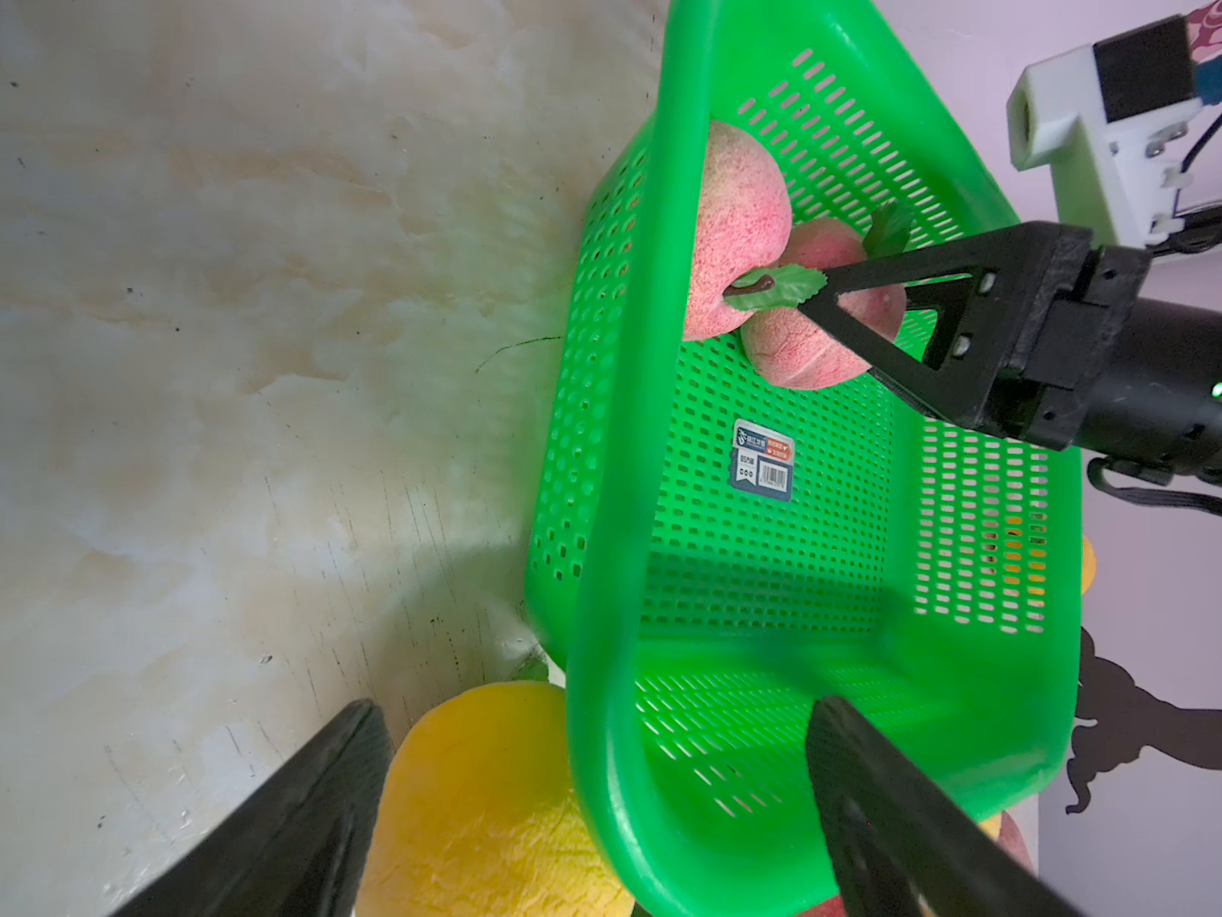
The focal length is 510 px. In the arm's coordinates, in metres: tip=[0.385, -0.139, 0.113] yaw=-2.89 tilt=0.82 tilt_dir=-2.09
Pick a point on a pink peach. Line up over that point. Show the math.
Pink peach: pixel (803, 348)
Spot straight below the gripper: (561, 714)
Error right in the picture ≈ 0.156 m
Error up in the picture ≈ 0.101 m
Picture right, in the arm's axes = (cos(yaw), sin(yaw)) = (cos(-2.89), sin(-2.89)) = (-0.969, -0.249)
Picture up, in the arm's axes = (-sin(yaw), cos(yaw)) = (0.249, -0.969)
Move = error right × picture right + error up × picture up = 0.156 × (-0.969, -0.249) + 0.101 × (0.249, -0.969) = (-0.126, -0.137) m
New position = tip + move = (0.385, -0.139) + (-0.126, -0.137) = (0.259, -0.276) m
Distance to move = √((-0.126)² + (-0.137)²) = 0.186 m
Already lined up (within 0.02 m)? 0.186 ≥ 0.02, so no
